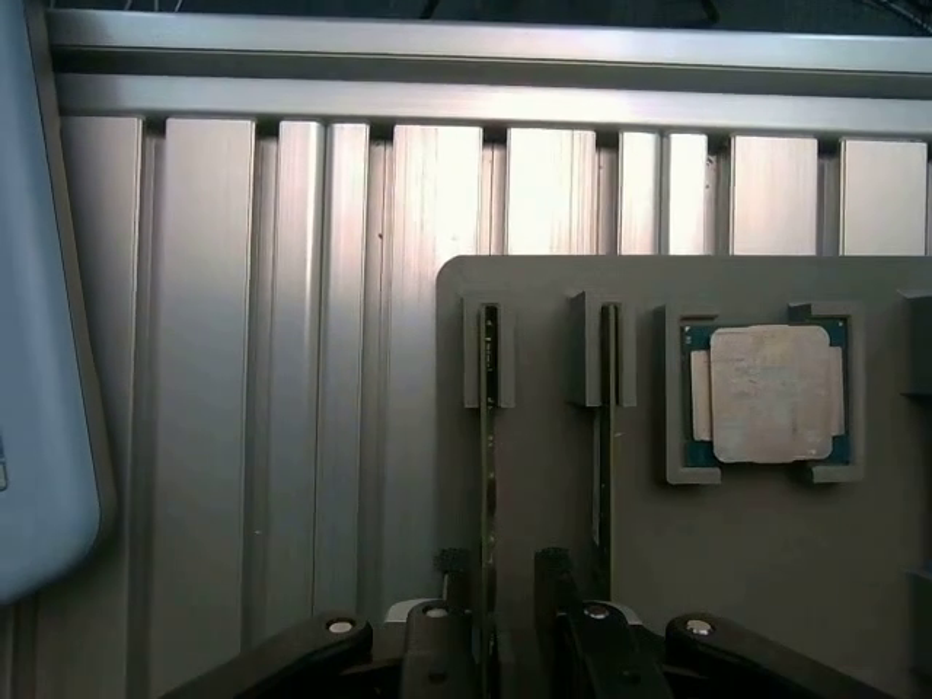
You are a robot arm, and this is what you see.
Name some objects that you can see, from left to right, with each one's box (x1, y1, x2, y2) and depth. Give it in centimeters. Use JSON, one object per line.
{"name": "light blue plastic case", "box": [0, 0, 115, 604], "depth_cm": 16.3}
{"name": "gray plastic tray", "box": [437, 256, 932, 696], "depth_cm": 19.3}

